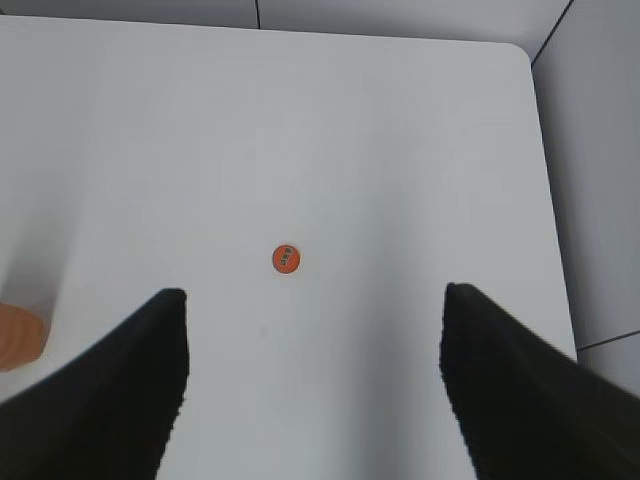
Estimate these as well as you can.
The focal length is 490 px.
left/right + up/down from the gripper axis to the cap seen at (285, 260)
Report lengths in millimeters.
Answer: Left by 28 millimeters, down by 183 millimeters
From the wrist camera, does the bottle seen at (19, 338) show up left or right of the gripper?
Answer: Left
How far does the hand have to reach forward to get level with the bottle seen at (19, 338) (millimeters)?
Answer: 276 millimeters
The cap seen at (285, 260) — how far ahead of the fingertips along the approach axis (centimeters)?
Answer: 36.5 centimeters
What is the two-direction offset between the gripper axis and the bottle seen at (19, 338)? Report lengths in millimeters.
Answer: Left by 269 millimeters, down by 212 millimeters
